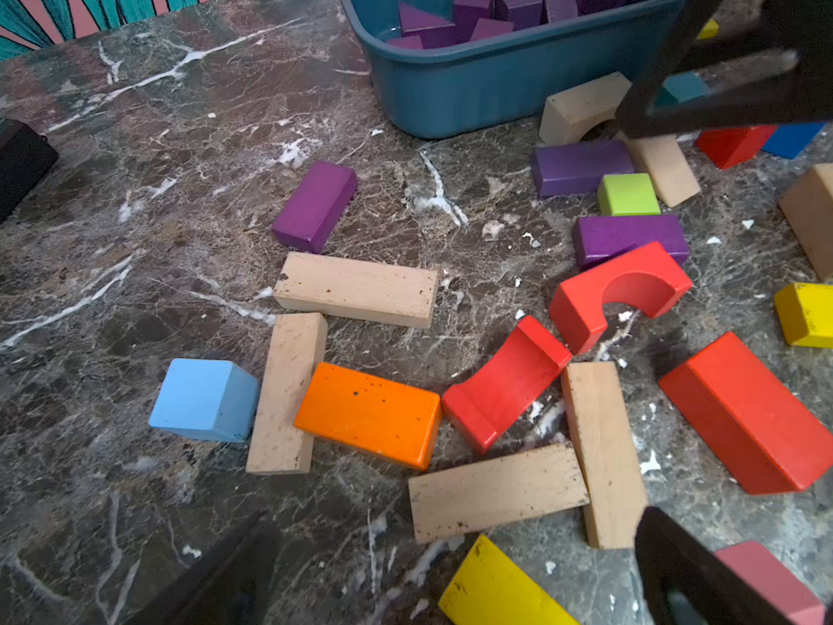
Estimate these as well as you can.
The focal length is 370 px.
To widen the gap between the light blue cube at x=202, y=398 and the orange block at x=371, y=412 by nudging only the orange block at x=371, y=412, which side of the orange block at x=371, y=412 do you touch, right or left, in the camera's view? left
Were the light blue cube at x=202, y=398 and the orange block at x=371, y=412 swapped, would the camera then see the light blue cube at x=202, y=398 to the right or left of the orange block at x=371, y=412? right
